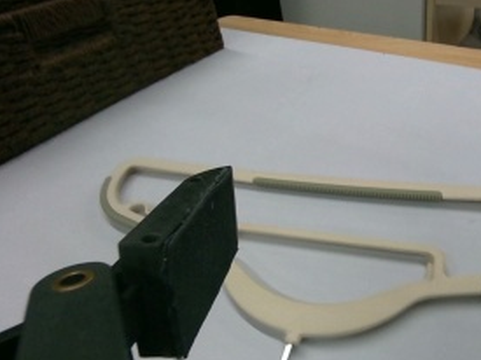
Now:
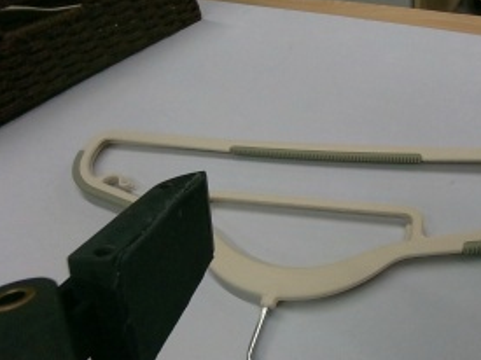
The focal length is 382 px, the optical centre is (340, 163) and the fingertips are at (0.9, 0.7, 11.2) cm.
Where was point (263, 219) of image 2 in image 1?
[286, 252]
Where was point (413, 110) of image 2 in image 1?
[432, 147]
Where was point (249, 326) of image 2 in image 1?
out of view
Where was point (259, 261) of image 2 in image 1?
[283, 296]
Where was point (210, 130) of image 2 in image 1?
[233, 160]
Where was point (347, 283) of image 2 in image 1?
[370, 322]
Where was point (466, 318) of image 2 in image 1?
out of view
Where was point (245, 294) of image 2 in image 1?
[270, 329]
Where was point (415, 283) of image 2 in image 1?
[438, 325]
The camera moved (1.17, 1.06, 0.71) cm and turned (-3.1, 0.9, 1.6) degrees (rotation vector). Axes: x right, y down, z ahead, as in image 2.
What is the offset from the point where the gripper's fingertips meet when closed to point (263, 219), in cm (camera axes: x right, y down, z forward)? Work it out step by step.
Match in image 1: (286, 252)
Lens distortion: small
Corrected for the turn = (286, 252) rotated by (3.1, -0.9, -1.6) degrees = (283, 232)
Disparity in x = 283 − 263 = 20 px
Pixels from centre = 283 − 340 = -57 px
Depth = (focal length × move right − pixels from centre × move ahead) ÷ disparity = (382 × 1.17 − (-57) × 0.71) ÷ 20 = (446.94 − (-40.47)) ÷ 20 = 487.41 ÷ 20 = 24.4 cm
Right of the camera = (x − centre x) × depth ÷ focal length = (263 − 340) × 24.4 ÷ 382 = -4.9 cm
Down from the camera = (y − centre y) × depth ÷ focal length = (219 − 163) × 24.4 ÷ 382 = 3.6 cm
From the fingertips = (right, down, depth) − fingertips = (-4.9, 3.6, 24.4) − (0.9, 0.7, 11.2) = (-5.8, 2.9, 13.2) cm
Would closing now pinch that exact spot? no
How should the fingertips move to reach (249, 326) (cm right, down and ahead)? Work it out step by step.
Match in image 1: out of view, so can't triangulate
Depth by eye ≈ 20.0 cm
Right of the camera = (x − centre x) × depth ÷ focal length = (249 − 340) × 20.0 ÷ 382 = -4.8 cm
Down from the camera = (y − centre y) × depth ÷ focal length = (326 − 163) × 20.0 ÷ 382 = 8.5 cm
From the fingertips = (right, down, depth) − fingertips = (-4.8, 8.5, 20.0) − (0.9, 0.7, 11.2) = (-5.7, 7.8, 8.8) cm
Would closing now pinch that exact spot? no
